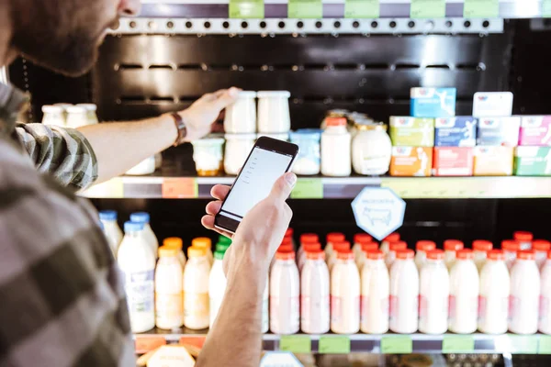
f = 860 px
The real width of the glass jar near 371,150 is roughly 0.09 metres.
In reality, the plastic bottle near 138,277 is 0.07 metres wide.
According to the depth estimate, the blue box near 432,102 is 1.90 metres from the camera.
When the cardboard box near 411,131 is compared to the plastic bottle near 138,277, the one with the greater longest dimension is the plastic bottle.
